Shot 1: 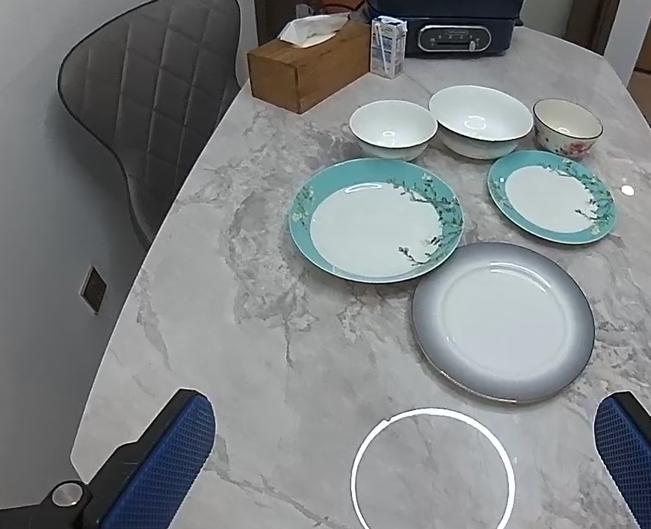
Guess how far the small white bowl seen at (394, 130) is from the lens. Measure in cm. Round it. 77
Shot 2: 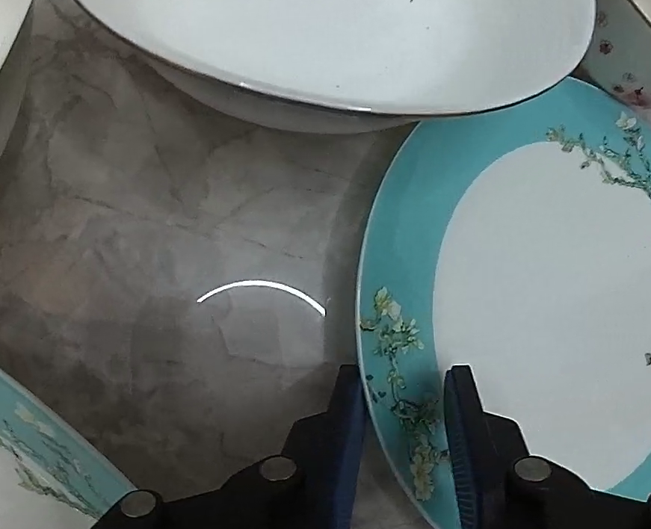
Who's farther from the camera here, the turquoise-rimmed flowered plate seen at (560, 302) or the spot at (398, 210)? turquoise-rimmed flowered plate seen at (560, 302)
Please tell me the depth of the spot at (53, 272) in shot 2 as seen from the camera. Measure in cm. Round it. 15
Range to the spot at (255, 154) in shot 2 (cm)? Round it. 17
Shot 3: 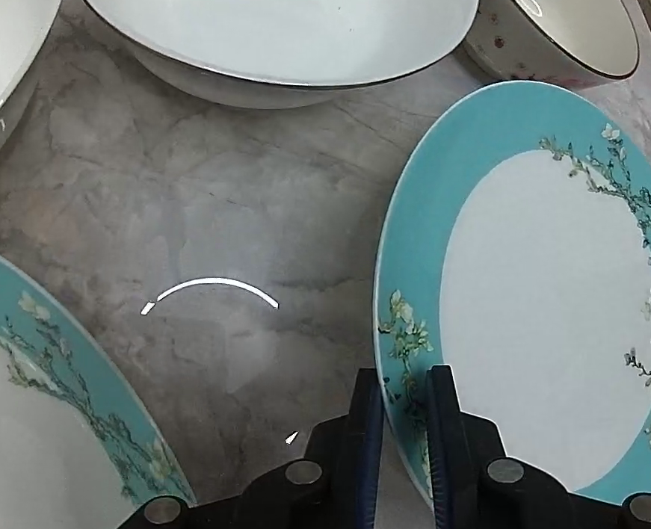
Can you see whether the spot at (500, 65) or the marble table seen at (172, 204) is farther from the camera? spot at (500, 65)
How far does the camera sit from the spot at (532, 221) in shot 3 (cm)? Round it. 18
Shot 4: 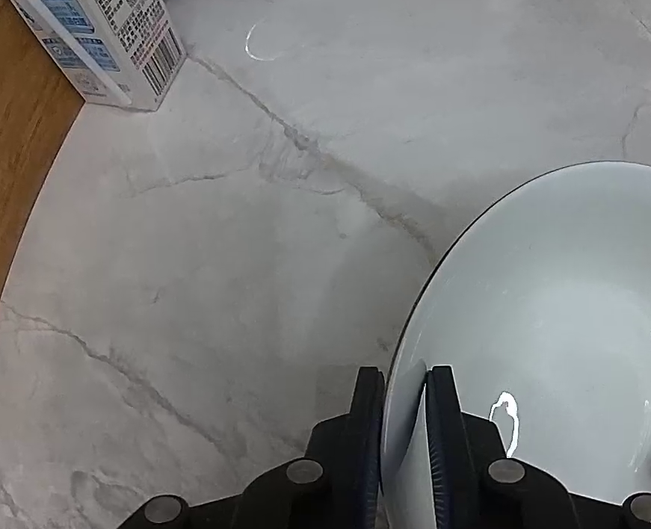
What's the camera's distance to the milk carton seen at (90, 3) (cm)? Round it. 15
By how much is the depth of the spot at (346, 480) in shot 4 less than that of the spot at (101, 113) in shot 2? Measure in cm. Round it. 8
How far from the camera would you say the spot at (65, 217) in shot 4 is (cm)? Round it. 22
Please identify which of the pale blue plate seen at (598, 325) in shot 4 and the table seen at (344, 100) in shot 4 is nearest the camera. pale blue plate
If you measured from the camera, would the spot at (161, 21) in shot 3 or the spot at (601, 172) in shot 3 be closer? spot at (161, 21) in shot 3
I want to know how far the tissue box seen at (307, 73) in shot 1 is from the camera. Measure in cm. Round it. 83
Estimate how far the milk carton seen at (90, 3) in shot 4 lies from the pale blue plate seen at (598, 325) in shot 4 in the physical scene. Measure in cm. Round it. 24
